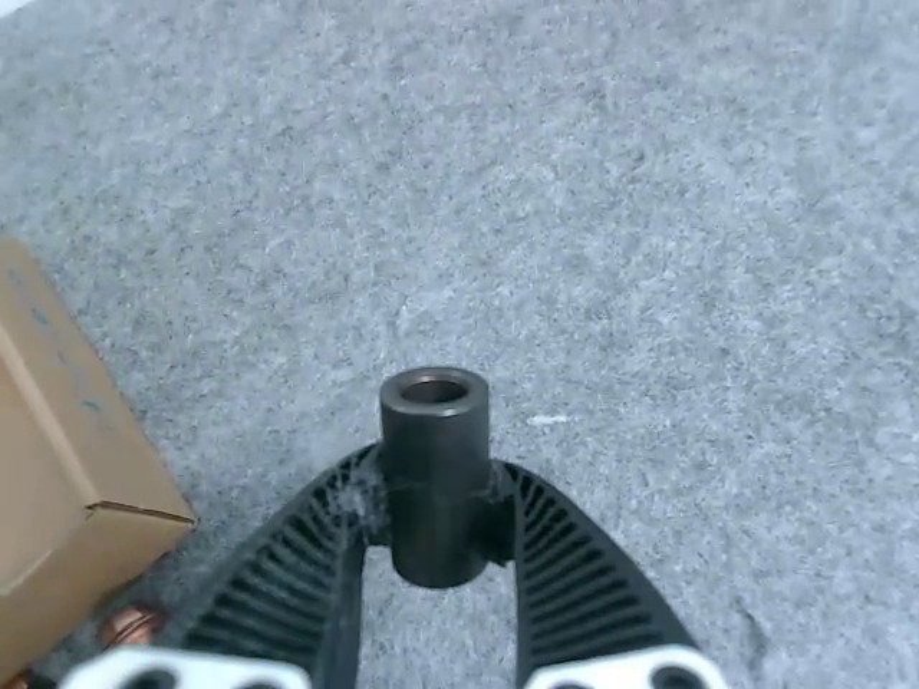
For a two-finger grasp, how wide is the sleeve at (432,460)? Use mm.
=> About 19 millimeters.
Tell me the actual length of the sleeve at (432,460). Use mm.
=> 39 millimeters end to end.
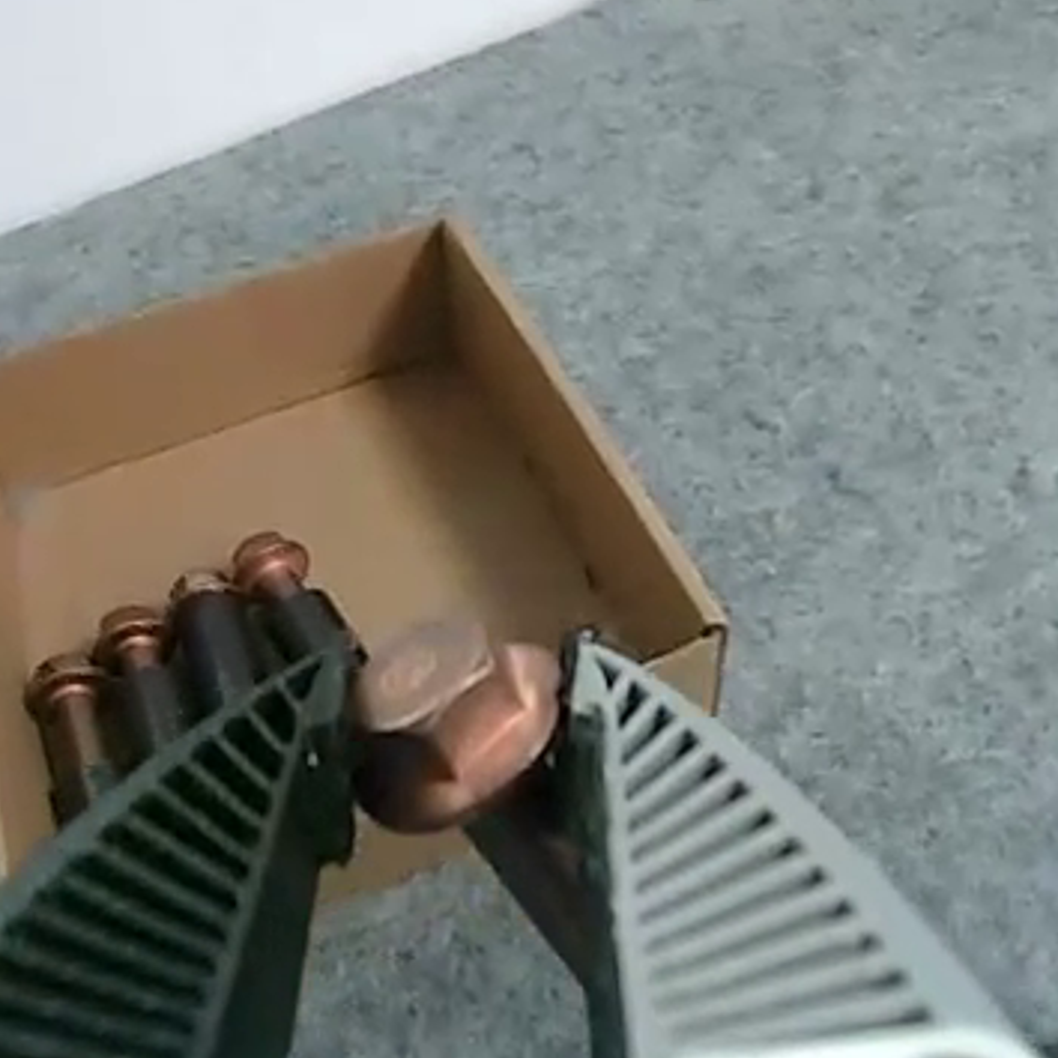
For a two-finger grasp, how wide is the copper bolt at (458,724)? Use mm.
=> About 18 millimeters.
